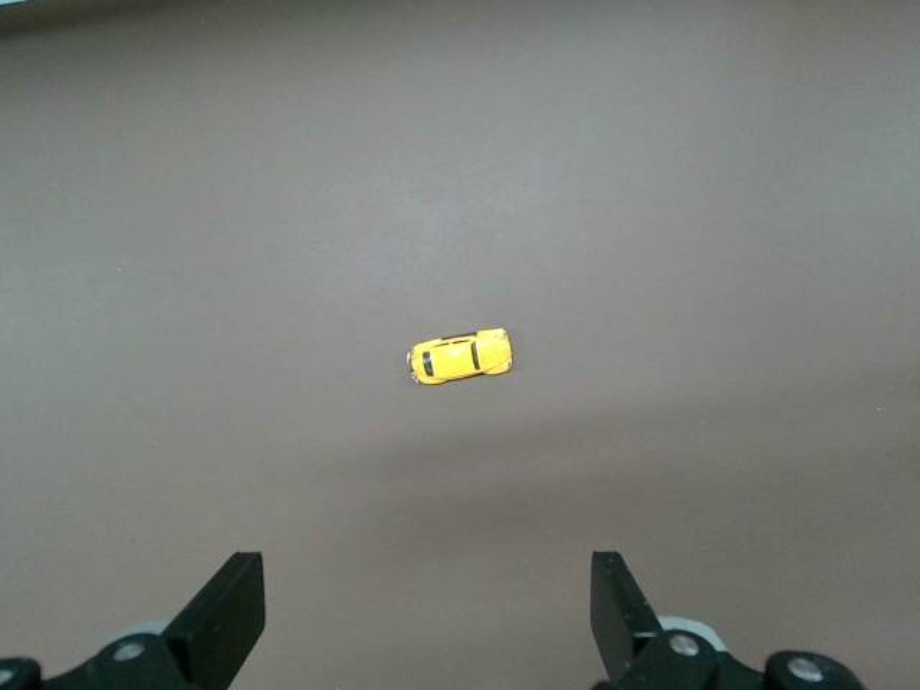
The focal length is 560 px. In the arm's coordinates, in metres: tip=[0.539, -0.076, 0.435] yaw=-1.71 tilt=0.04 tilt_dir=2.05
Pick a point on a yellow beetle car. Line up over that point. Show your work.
Yellow beetle car: at (480, 352)
Going straight down, the gripper lands at: (469, 365)
Offset right in the image ≈ 0.011 m
Offset up in the image ≈ 0.012 m
Image right, in the arm's axes = (cos(yaw), sin(yaw)) = (cos(-1.71), sin(-1.71)) = (-0.139, -0.990)
Image up, in the arm's axes = (-sin(yaw), cos(yaw)) = (0.990, -0.139)
Move = offset right × image right + offset up × image up = 0.011 × (-0.139, -0.990) + 0.012 × (0.990, -0.139) = (0.010, -0.013) m
New position = tip + move = (0.539, -0.076) + (0.010, -0.013) = (0.549, -0.089) m
Length of the move = √(0.010² + (-0.013)²) = 0.016 m
Lined up to begin with (within 0.02 m)? 0.016 < 0.02, so yes
